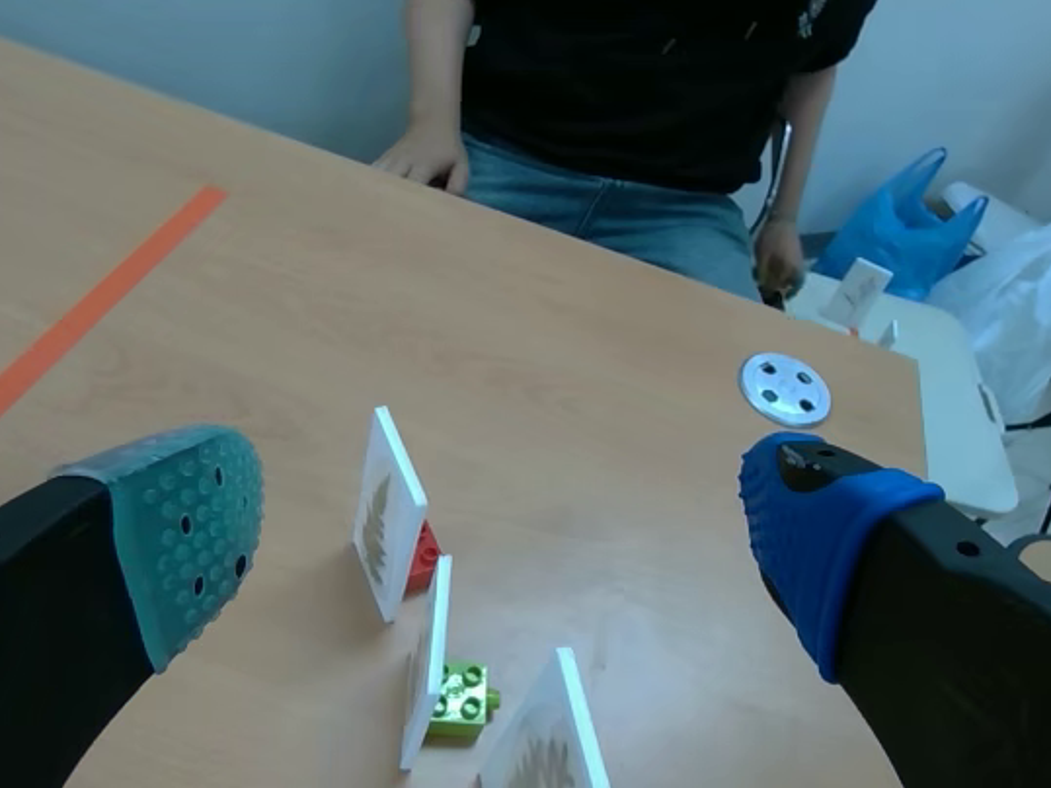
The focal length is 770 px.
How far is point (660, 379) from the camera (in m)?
0.59
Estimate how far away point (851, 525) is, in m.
0.10
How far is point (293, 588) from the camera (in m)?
0.41
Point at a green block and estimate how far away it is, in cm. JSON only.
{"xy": [468, 703], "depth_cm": 38.0}
